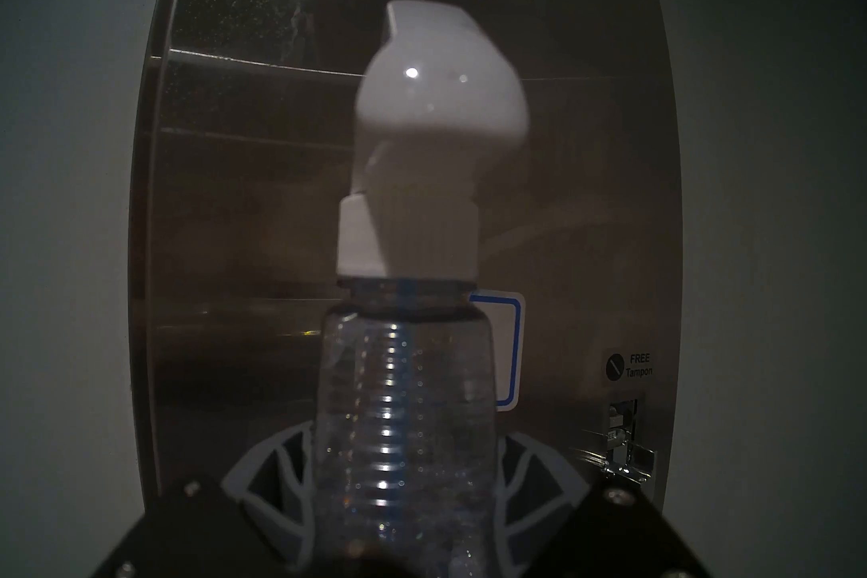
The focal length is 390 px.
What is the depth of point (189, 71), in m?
0.13
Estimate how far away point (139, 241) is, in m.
0.13
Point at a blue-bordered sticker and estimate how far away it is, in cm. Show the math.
Pixel: (502, 306)
Edges: (495, 291), (518, 387)
Span in pixels = √((518 - 495)² + (387 - 291)²) = 99 px
Actual span ≈ 5.1 cm
Depth = focal length · actual span / span in pixels = 390 · 5.1 / 99 = 20.1 cm
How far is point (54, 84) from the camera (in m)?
0.15
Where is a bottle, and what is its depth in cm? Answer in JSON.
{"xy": [417, 204], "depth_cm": 7.3}
